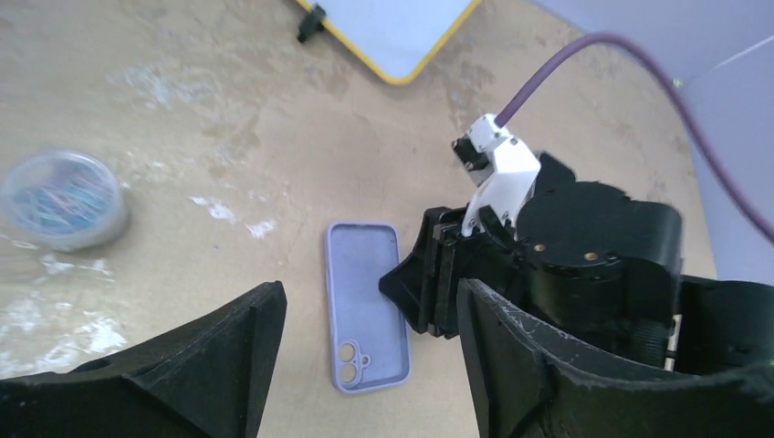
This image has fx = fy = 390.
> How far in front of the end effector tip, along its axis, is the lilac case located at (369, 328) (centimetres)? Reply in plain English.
Something like 9.2cm.
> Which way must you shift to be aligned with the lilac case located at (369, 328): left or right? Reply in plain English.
My answer: left.
